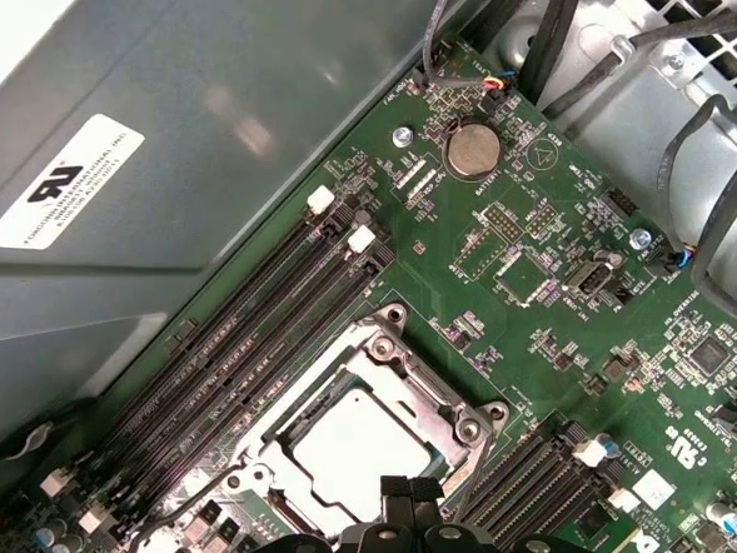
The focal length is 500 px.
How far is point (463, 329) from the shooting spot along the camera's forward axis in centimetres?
19.4

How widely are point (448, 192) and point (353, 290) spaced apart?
0.053 m

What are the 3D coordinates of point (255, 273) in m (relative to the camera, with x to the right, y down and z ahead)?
(-0.044, -0.001, 0.195)

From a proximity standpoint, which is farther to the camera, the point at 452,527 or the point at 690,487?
the point at 690,487

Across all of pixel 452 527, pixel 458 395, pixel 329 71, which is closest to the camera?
pixel 452 527

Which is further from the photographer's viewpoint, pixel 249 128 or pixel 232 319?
pixel 232 319

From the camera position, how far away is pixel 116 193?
10.3cm

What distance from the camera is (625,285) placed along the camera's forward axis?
0.624 feet

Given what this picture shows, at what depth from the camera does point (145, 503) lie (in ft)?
0.649

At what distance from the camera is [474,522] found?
0.627 feet

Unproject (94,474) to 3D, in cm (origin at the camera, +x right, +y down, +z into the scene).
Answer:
(-10.9, 7.9, 19.4)

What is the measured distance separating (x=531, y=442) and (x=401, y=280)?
0.264ft

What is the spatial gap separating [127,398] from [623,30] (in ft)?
0.837

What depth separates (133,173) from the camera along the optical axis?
0.102 metres

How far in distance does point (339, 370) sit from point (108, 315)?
0.084 meters

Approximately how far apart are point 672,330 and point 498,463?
8.6 cm

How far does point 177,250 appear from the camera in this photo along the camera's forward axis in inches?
6.05

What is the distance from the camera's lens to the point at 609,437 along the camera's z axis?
192 millimetres

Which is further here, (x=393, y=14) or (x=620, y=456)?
(x=620, y=456)

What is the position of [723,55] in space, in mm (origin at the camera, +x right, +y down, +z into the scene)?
(135, -84, 187)

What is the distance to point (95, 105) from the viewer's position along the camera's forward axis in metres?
0.079

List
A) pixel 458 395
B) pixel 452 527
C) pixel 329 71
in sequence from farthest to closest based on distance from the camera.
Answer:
pixel 458 395 → pixel 329 71 → pixel 452 527

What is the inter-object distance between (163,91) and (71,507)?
0.170 metres
